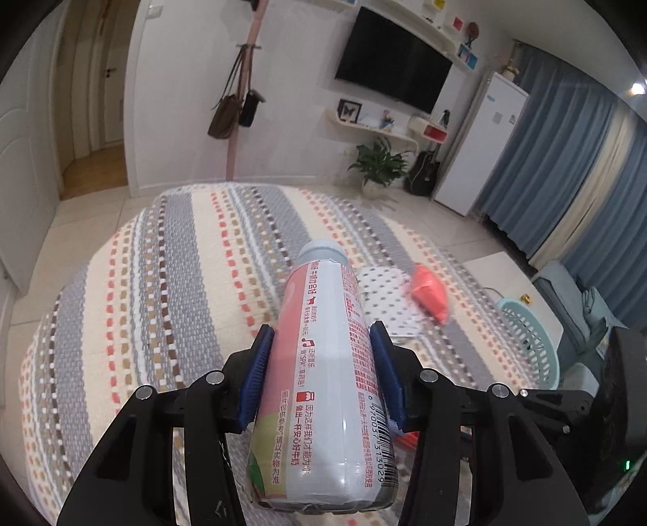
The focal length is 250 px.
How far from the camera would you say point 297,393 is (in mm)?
77

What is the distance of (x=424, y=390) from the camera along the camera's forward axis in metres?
0.073

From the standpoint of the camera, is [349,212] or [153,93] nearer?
[349,212]

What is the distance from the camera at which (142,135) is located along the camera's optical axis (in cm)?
105.8

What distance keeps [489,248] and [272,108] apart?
7.872ft

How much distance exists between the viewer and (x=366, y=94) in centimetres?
154.3

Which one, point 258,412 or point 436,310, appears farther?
point 436,310

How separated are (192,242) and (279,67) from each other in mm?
1548

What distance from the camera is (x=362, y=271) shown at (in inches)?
10.75

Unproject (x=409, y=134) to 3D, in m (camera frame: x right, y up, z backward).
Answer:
(0.801, 1.257, -2.010)

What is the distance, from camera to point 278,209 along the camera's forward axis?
29.8 cm

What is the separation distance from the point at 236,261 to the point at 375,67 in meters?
1.852

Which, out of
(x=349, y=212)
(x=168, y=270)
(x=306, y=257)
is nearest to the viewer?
(x=306, y=257)

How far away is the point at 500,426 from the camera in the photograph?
50 mm

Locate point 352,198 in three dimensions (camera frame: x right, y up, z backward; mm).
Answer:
(237, 575, -1989)

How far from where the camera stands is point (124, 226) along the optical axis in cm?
21.5

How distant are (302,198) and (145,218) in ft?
0.674
